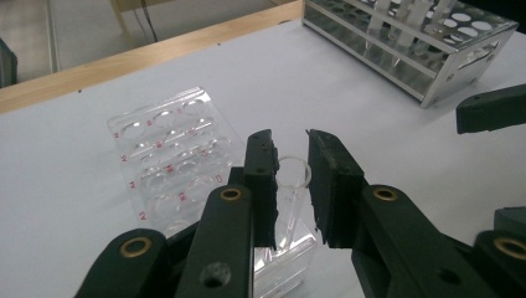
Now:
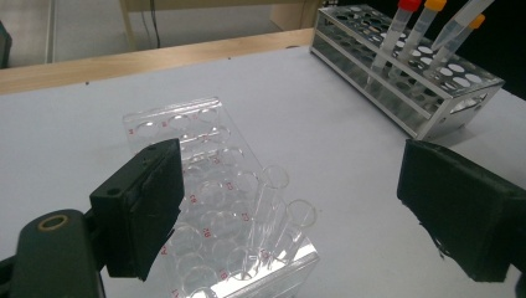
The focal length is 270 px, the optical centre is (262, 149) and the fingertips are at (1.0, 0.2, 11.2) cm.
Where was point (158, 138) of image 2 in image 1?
[144, 138]
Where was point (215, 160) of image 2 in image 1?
[203, 154]
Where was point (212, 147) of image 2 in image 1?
[201, 140]
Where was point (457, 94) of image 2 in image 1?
[463, 47]
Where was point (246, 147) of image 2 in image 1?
[235, 135]
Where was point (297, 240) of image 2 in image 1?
[291, 227]
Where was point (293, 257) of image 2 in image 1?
[289, 245]
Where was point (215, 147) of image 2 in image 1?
[203, 139]
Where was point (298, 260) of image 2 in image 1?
[295, 247]
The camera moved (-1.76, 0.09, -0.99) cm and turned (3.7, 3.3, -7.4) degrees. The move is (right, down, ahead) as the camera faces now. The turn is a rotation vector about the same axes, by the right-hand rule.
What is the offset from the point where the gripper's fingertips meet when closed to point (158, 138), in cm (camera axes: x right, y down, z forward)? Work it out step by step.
In image 1: (144, 138)
Lens distortion: small
Corrected for the turn = (144, 138) rotated by (-3.7, -3.3, 7.4) degrees = (127, 139)
Parallax in x = 127 - 158 = -31 px
Pixels from centre = 127 - 262 = -135 px
Depth = (focal length * move right - pixels from centre * move ahead) / parallax = (270 * (-1.76) - (-135) * (-0.99)) / (-31) = (-475.2 - 133.65) / (-31) = -608.85 / (-31) = 19.6 cm
Right of the camera = (x - centre x) * depth / focal length = (158 - 262) * 19.6 / 270 = -7.5 cm
Down from the camera = (y - centre y) * depth / focal length = (138 - 149) * 19.6 / 270 = -0.8 cm
Offset = (right, down, depth) - fingertips = (-7.5, -0.8, 19.6) - (1.0, 0.2, 11.2) = (-8.5, -1.0, 8.4) cm
Between the fingers? no
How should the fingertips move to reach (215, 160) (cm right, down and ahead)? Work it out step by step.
In image 1: (203, 154)
Lens distortion: small
Corrected for the turn = (203, 154) rotated by (-3.7, -3.3, 7.4) degrees = (185, 163)
Parallax in x = 185 - 215 = -30 px
Pixels from centre = 185 - 262 = -77 px
Depth = (focal length * move right - pixels from centre * move ahead) / parallax = (270 * (-1.76) - (-77) * (-0.99)) / (-30) = (-475.2 - 76.23) / (-30) = -551.43 / (-30) = 18.4 cm
Right of the camera = (x - centre x) * depth / focal length = (215 - 262) * 18.4 / 270 = -3.2 cm
Down from the camera = (y - centre y) * depth / focal length = (160 - 149) * 18.4 / 270 = 0.7 cm
Offset = (right, down, depth) - fingertips = (-3.2, 0.7, 18.4) - (1.0, 0.2, 11.2) = (-4.2, 0.5, 7.2) cm
Between the fingers? no
